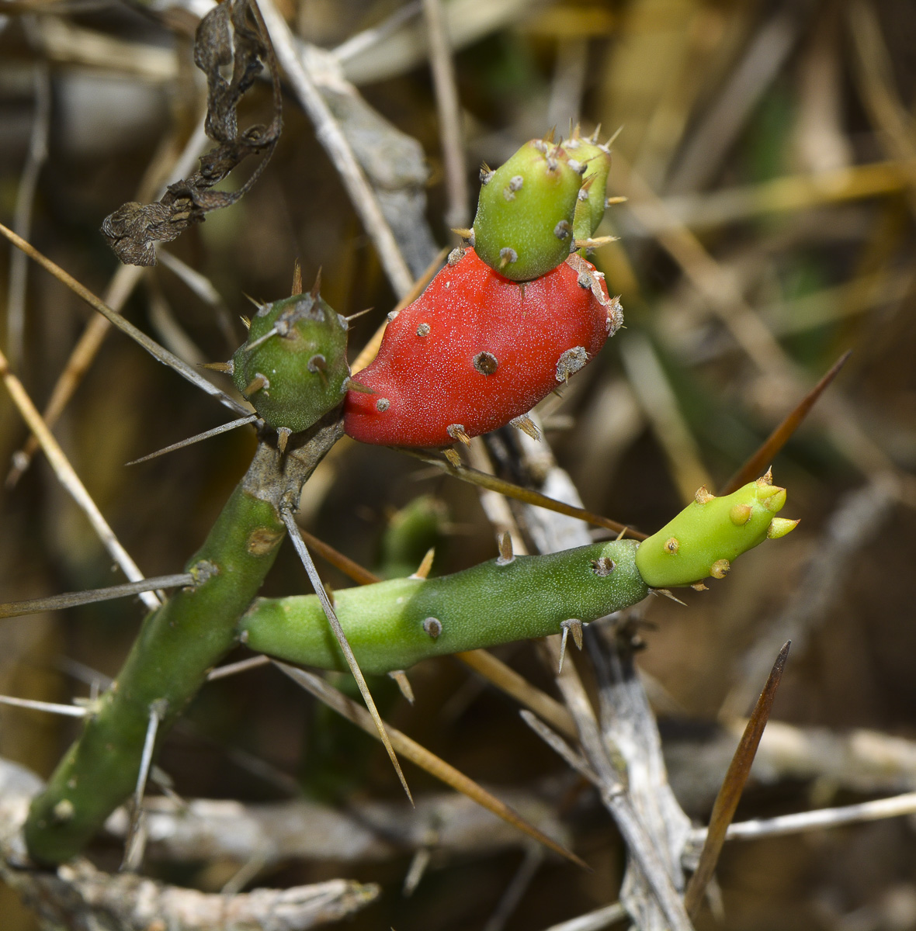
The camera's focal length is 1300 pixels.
Q1. How wide is the green cactus stem at (175,653) where the fingers would close on it? Answer in millimetres. Answer in JSON.
A1. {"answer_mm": 6}

Q2. Tell me the width of the red cactus fruit in the real world. Answer in millimetres. Answer in JSON.
A2. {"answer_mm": 12}

Q3. What's the real length of the cactus segment at (451,610), longest dimension? Answer in millimetres. Answer in JSON.
A3. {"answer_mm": 32}

Q4. Compute the depth of the green cactus stem at (175,653) in camera coordinates. Answer in millimetres. Answer in JSON.
A4. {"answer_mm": 111}

Q5. What's the length of the vector from the green cactus stem at (175,653) to the red cactus fruit at (479,351)? Answer in millimetres. Answer in JSON.
A5. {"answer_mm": 39}

Q6. Next: overall length of the red cactus fruit. Answer in millimetres. Answer in JSON.
A6. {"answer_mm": 21}

